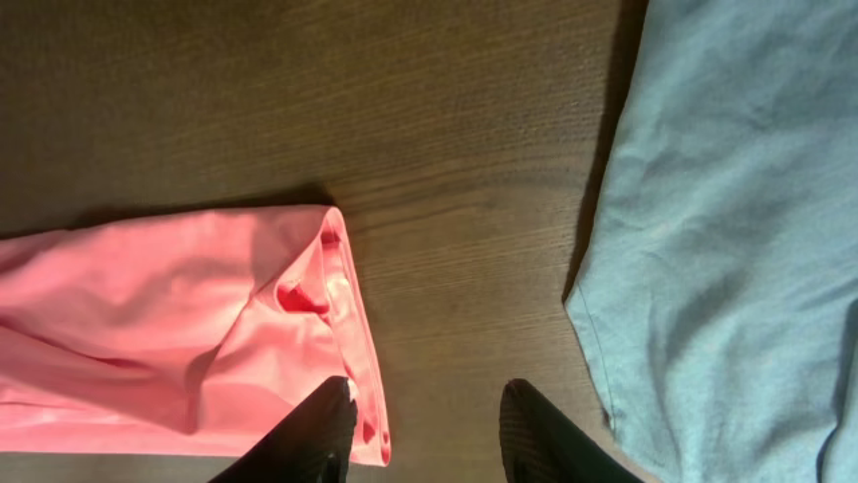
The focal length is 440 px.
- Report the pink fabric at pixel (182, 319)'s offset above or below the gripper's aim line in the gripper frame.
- Move the gripper 6.6 cm down.
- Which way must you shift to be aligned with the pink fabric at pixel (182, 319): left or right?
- Should be left.
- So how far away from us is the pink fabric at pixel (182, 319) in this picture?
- It's 23.5 cm away.
